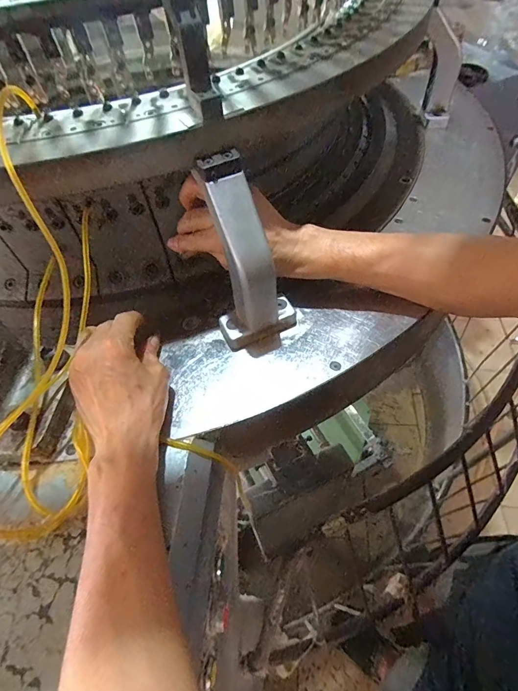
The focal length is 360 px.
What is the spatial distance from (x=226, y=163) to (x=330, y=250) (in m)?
0.14

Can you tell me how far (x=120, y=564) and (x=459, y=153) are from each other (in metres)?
0.69

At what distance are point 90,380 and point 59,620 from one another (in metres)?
0.17

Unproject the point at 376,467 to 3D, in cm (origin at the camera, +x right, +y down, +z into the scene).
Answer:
(31.5, 32.8, 97.7)

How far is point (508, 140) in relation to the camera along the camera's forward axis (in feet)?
3.04

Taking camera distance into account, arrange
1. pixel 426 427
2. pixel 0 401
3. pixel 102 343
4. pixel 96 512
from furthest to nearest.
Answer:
pixel 426 427, pixel 0 401, pixel 102 343, pixel 96 512

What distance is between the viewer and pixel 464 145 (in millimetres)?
589

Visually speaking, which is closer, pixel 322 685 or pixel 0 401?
pixel 0 401

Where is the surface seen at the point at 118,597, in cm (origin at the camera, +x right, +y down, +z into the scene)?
(-8.8, 15.7, 22.7)

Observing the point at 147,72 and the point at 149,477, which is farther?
the point at 147,72

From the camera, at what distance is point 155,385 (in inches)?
12.73

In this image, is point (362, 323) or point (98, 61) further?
point (362, 323)

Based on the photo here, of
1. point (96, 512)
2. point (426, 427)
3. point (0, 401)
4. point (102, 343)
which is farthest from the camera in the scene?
point (426, 427)

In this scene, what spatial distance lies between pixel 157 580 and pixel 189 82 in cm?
36.2

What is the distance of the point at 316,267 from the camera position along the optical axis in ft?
1.26

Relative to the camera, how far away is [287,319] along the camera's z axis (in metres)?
0.40

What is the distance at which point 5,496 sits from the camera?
1.053ft

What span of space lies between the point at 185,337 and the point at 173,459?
13.8cm

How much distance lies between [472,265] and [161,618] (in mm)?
386

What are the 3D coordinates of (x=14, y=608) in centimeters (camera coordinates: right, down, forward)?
(-18.2, 19.6, 27.2)

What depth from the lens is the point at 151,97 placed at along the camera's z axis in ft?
1.08

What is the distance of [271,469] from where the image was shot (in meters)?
0.73

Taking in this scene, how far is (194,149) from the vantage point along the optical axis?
295 millimetres
